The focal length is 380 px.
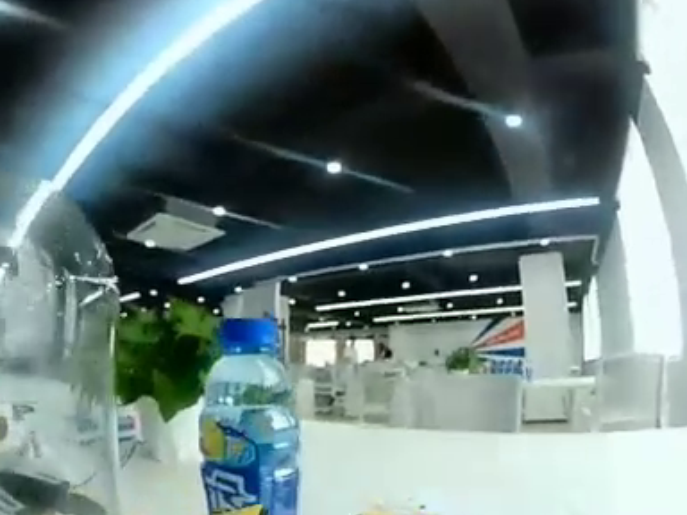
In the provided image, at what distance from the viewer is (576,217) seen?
397.4 centimetres

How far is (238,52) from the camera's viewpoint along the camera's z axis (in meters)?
2.214

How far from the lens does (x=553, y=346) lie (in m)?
4.332

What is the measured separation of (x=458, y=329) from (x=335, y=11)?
3954mm

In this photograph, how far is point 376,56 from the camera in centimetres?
233.1

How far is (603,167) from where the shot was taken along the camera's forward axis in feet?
10.110

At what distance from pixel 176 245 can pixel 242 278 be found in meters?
1.035

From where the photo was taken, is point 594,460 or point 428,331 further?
point 428,331

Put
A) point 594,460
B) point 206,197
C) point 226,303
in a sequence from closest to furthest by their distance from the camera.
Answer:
point 594,460 < point 206,197 < point 226,303

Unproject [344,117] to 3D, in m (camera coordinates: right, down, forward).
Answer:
(0.022, -1.134, 2.904)

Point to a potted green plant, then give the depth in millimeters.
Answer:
(160,363), 578 millimeters

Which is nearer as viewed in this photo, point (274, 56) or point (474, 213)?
point (274, 56)

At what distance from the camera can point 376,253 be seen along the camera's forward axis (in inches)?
191.50

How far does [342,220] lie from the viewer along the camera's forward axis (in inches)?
170.28

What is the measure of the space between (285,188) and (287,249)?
1115 mm

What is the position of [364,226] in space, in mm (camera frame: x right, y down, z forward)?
(243, -371, 4458)

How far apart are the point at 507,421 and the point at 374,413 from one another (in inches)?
83.10

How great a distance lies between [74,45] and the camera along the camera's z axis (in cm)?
174.7
